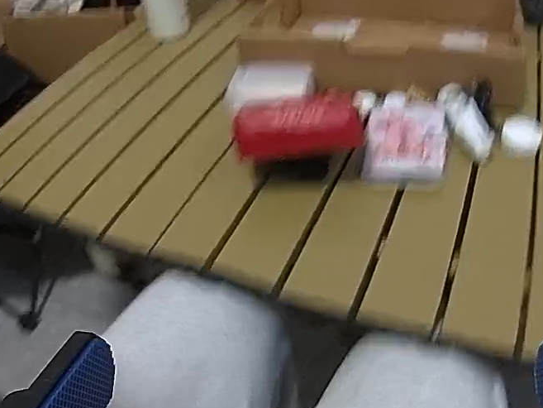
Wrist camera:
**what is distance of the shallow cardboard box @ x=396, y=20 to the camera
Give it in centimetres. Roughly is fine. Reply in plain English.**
Along the camera's viewing axis, the shallow cardboard box @ x=396, y=20 is 69 centimetres out.

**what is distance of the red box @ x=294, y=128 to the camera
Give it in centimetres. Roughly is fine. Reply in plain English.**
Along the camera's viewing axis, the red box @ x=294, y=128 is 40 centimetres out.

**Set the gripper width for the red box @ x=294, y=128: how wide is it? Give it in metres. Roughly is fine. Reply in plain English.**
To grasp the red box @ x=294, y=128, the gripper must open about 0.05 metres.

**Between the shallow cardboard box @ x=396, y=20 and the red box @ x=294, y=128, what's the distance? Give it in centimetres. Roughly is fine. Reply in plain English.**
Measured point to point, the shallow cardboard box @ x=396, y=20 and the red box @ x=294, y=128 are 37 centimetres apart.

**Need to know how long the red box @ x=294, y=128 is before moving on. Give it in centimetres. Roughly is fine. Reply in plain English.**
The physical length of the red box @ x=294, y=128 comes to roughly 10 centimetres.

